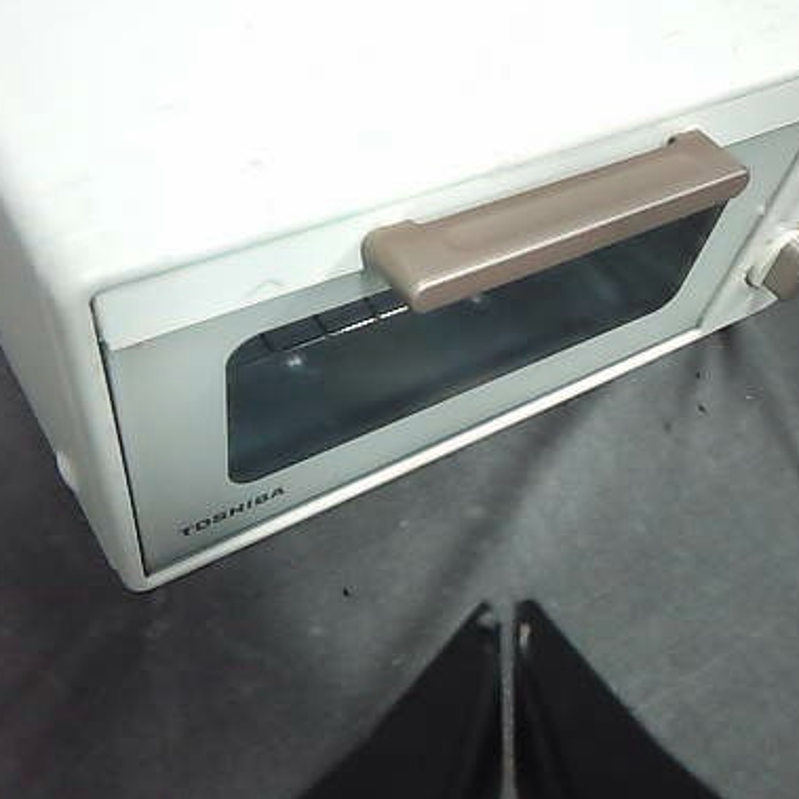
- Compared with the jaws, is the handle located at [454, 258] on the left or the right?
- Left.
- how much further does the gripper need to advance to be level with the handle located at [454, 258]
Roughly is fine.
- About 16 cm.
